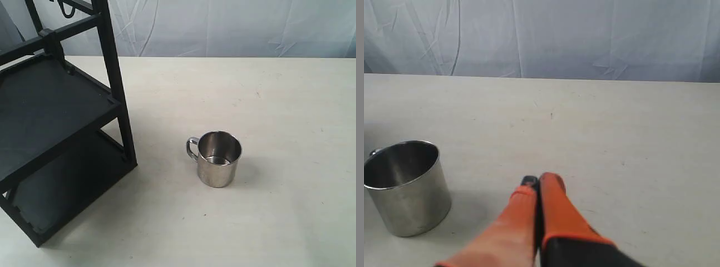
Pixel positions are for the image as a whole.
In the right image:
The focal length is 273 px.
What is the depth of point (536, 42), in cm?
72.4
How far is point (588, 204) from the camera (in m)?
0.345
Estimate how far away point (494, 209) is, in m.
0.346
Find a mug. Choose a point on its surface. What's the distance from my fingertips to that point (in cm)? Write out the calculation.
Where the fingertips would meet: pixel (540, 194), depth ≈ 12.0 cm
Mug: pixel (406, 186), depth ≈ 27.8 cm
Ahead = object depth − fingertip depth = 27.8 − 12.0 = 15.8 cm
Right of the fingertips ≈ -13.5 cm
Down from the fingertips ≈ 3.3 cm
Total distance = √(ahead² + right² + down²) = √(15.8² + (-13.5)² + 3.3²) = 21.0 cm
